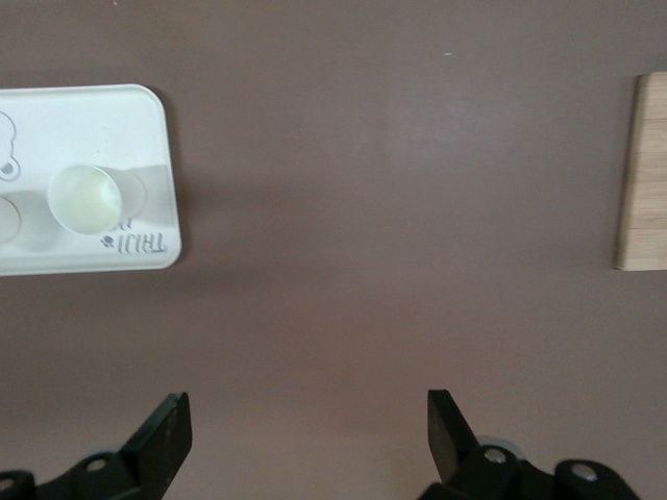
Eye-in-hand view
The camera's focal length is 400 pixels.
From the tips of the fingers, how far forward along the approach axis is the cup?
approx. 310 mm
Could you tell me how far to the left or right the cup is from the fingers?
272 mm to the left
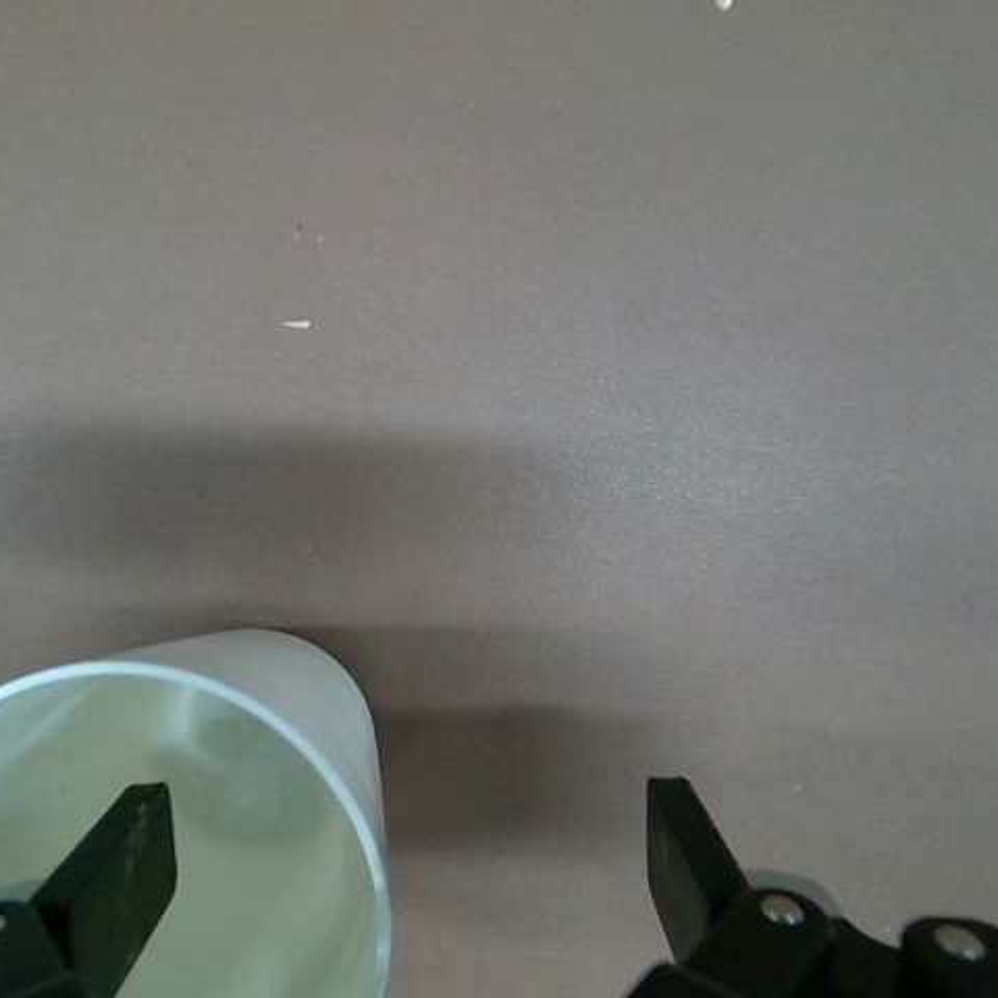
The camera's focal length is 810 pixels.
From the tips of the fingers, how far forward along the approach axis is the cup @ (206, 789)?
approx. 27 mm
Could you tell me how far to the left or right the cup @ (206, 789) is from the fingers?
50 mm to the left
